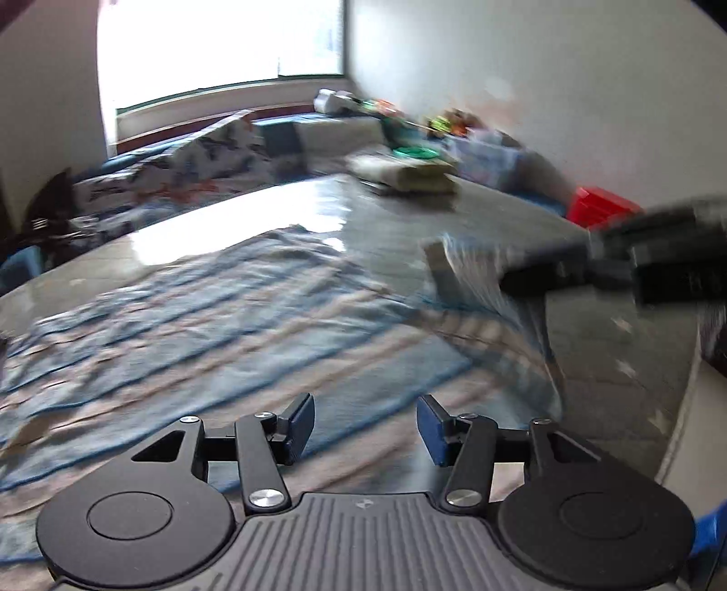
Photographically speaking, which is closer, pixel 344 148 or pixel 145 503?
pixel 145 503

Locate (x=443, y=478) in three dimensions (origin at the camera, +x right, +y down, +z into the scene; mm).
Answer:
(39, 81, 156)

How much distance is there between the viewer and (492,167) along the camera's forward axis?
1.569 meters

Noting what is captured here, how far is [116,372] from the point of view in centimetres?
21.9

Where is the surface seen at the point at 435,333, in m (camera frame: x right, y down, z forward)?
(0.052, 0.011, 0.254)

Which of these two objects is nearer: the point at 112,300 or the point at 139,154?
the point at 112,300

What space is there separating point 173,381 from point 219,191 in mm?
1681

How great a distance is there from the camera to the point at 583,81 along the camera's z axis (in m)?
1.103

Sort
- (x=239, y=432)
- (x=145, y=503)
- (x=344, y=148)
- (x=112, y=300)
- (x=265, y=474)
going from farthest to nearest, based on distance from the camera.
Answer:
(x=344, y=148)
(x=112, y=300)
(x=239, y=432)
(x=265, y=474)
(x=145, y=503)

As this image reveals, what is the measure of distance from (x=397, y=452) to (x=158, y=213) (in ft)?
5.507

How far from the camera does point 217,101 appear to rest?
6.435 ft

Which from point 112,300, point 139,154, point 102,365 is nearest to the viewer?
point 102,365

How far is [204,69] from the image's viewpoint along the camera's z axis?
1.860m

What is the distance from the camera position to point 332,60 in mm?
2380

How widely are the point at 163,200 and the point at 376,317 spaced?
166.9 cm

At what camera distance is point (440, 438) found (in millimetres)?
104

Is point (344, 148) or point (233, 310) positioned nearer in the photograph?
point (233, 310)

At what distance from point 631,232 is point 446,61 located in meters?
2.362

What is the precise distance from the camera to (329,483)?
0.158 m

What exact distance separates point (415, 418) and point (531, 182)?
1.902m

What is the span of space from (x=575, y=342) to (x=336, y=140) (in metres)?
2.010

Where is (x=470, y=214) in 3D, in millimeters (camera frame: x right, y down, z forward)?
(158, -161, 482)

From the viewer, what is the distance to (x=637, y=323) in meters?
0.272
